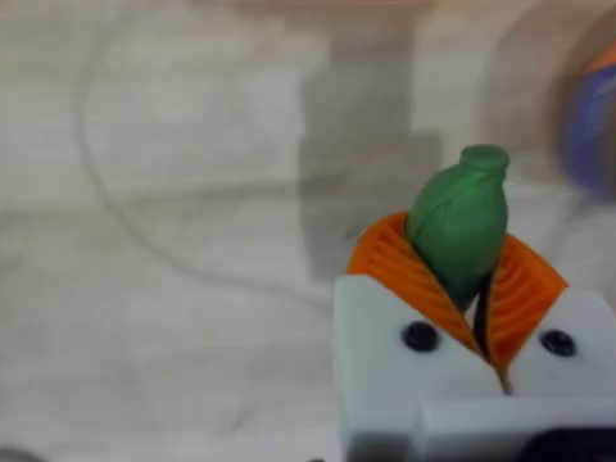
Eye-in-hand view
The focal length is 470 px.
Tell me the distance from the camera to point x=309, y=96.
[A] 173 millimeters
[B] 39 millimeters
[C] 366 millimeters
[D] 82 millimeters
[C] 366 millimeters
Which of these is closer to the viewer: point x=461, y=49 or point x=238, y=412?
[A] point x=461, y=49
[B] point x=238, y=412
[A] point x=461, y=49
Point x=615, y=272 is how far from point x=309, y=96?
[A] 599 millimeters
[B] 296 millimeters
[C] 1212 millimeters
[B] 296 millimeters
Judging from the image, how far is point x=222, y=277 from point x=238, y=412?
[A] 207 millimeters
[B] 122 millimeters
[C] 351 millimeters
[D] 72 millimeters
[B] 122 millimeters
